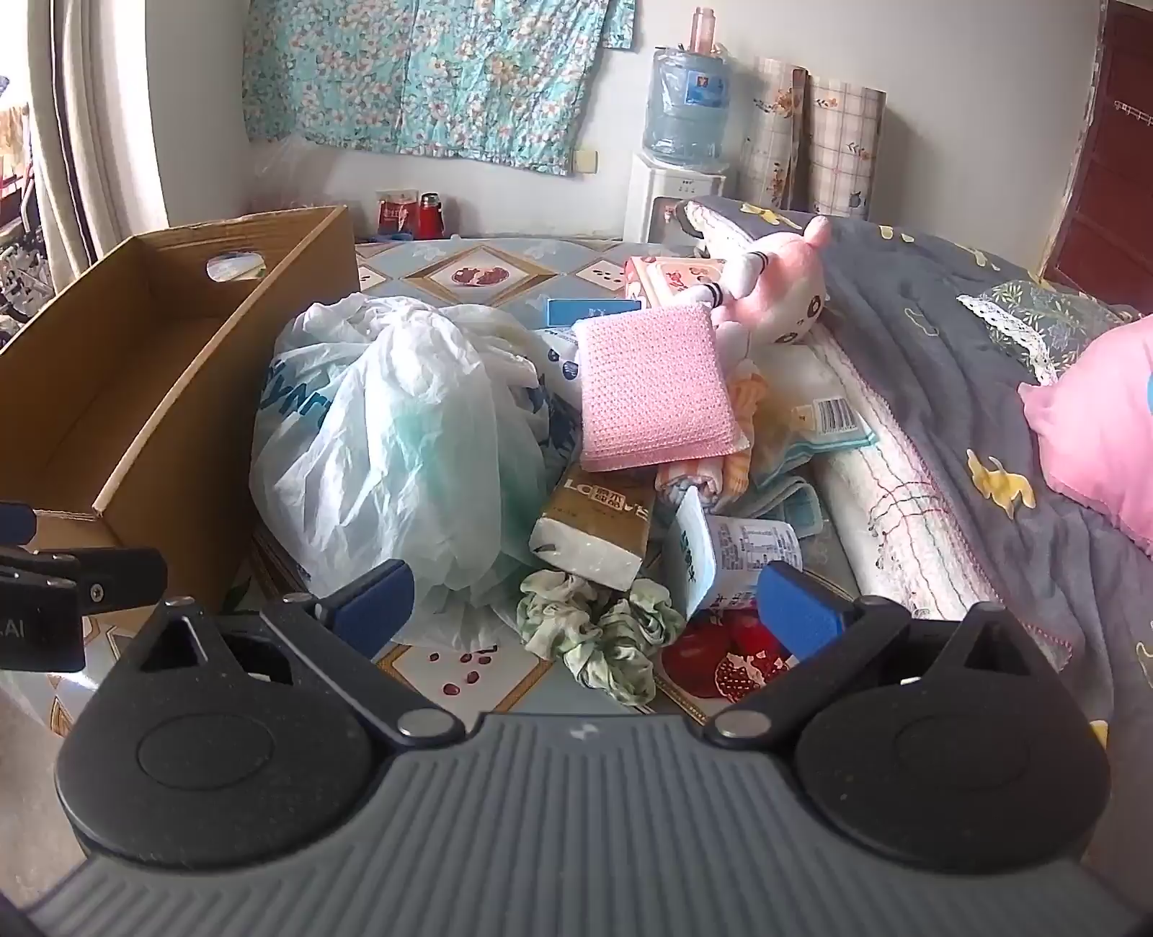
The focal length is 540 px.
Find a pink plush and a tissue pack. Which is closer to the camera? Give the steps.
Pink plush: at (782, 289), depth ~ 35.8 cm
Tissue pack: at (599, 527), depth ~ 27.2 cm
Compare the depths: 27.2 < 35.8
Closer: tissue pack
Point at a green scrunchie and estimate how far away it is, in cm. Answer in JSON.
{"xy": [606, 628], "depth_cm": 26.0}
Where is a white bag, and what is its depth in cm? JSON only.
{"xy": [390, 447], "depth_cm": 23.9}
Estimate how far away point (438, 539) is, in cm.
23.5
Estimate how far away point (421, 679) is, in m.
0.26
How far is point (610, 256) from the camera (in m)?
0.65
